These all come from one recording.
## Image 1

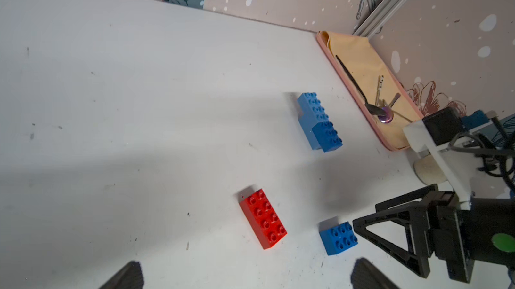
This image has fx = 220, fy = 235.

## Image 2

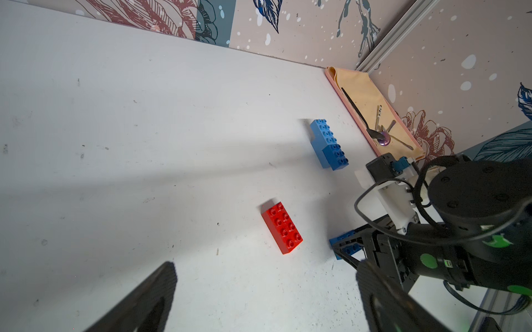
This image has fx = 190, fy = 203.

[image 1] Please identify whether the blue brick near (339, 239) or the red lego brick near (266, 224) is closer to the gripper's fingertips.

The red lego brick

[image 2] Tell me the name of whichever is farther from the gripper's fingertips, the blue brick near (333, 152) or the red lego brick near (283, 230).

The blue brick

